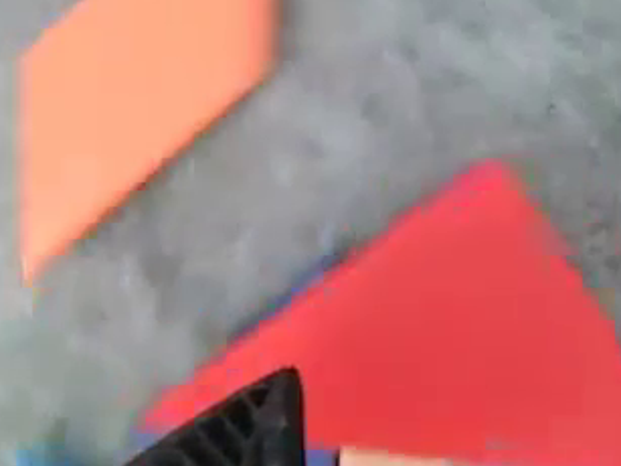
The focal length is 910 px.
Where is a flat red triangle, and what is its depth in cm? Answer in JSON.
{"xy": [458, 339], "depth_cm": 15.1}
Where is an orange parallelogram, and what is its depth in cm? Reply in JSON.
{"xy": [144, 63], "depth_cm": 13.7}
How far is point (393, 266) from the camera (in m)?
0.15
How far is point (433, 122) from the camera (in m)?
0.15
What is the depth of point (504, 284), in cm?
15.2
